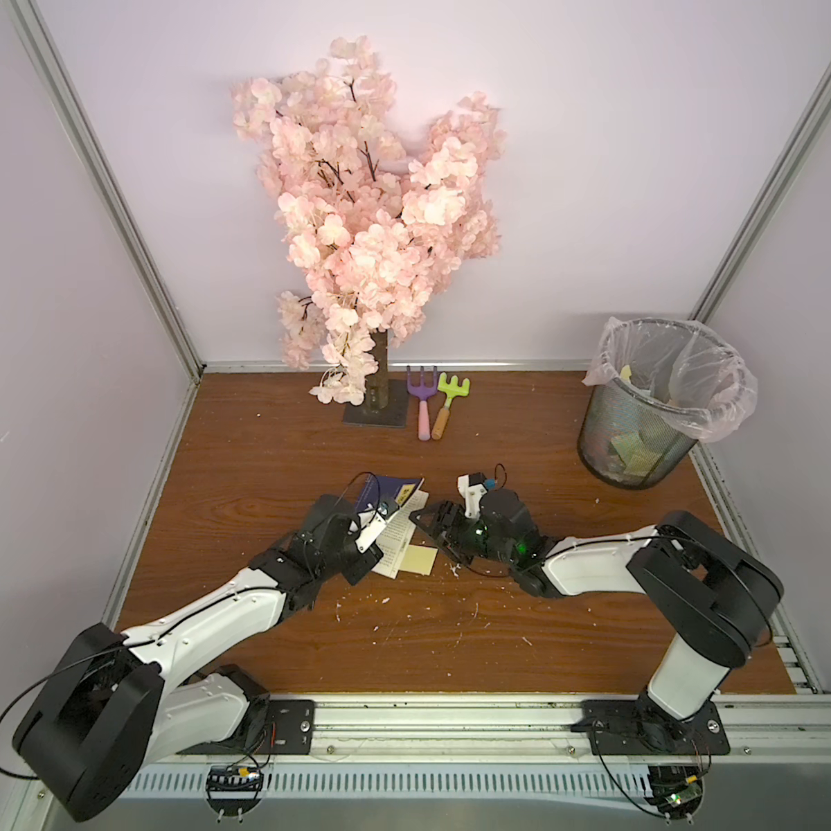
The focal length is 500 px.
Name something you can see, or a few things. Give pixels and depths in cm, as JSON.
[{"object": "clear plastic bin liner", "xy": [686, 374], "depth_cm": 94.9}, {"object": "aluminium mounting rail", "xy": [359, 750], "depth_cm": 74.0}, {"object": "discarded sticky notes pile", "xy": [639, 460], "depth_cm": 91.7}, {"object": "purple toy garden rake", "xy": [422, 391], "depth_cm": 118.5}, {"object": "green toy garden rake", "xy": [450, 390], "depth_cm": 118.7}, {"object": "black mesh waste bin", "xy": [625, 439], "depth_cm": 94.1}]
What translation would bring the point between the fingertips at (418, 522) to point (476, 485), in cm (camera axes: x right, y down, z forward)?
9.8, -7.0, -2.9
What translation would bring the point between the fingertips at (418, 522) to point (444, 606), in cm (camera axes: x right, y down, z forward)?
4.5, 14.2, -2.2
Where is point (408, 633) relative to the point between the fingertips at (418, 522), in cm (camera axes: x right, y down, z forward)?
-1.8, 17.4, -5.1
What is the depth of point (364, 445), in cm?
111.3
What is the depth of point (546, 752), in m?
0.742
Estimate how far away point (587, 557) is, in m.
0.608
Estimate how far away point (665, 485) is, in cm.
101.8
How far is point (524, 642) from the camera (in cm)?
83.0
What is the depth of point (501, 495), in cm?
74.3
